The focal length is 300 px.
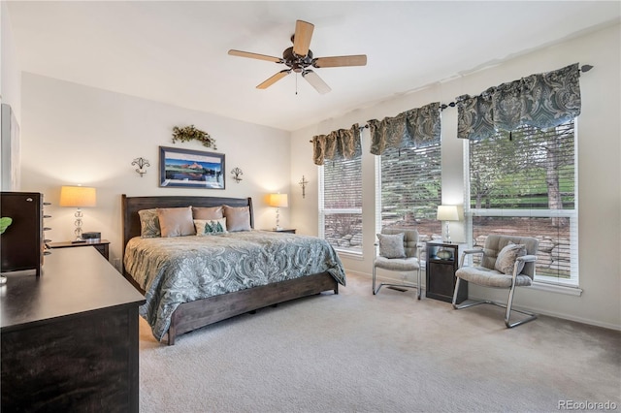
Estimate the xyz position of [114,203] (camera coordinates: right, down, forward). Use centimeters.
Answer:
(-285, -5, 429)

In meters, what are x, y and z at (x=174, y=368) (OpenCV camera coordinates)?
(-0.98, 1.17, 2.14)

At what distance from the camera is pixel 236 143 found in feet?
18.3

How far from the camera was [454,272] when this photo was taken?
3574 mm

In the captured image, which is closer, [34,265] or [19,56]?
[34,265]

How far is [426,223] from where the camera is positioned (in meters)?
4.22

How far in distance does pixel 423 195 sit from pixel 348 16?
8.44 feet

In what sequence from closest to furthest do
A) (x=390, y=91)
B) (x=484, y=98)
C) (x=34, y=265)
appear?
(x=34, y=265) → (x=484, y=98) → (x=390, y=91)

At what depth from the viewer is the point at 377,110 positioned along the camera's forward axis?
4754 millimetres

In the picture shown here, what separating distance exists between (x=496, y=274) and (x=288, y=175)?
14.1 ft

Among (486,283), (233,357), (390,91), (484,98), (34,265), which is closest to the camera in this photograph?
(34,265)

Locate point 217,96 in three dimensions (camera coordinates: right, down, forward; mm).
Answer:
(-1374, -1632, 4395)

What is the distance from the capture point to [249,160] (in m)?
5.75

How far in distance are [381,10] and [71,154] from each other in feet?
13.7

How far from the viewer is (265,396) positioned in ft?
6.00

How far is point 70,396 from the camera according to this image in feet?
3.07

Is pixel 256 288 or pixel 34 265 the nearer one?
pixel 34 265

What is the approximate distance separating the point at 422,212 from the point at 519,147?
1393mm

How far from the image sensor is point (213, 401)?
1779 millimetres

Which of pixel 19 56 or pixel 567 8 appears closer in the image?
pixel 567 8

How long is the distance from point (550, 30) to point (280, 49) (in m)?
2.62

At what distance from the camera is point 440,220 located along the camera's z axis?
154 inches

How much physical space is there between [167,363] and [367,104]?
14.2 feet
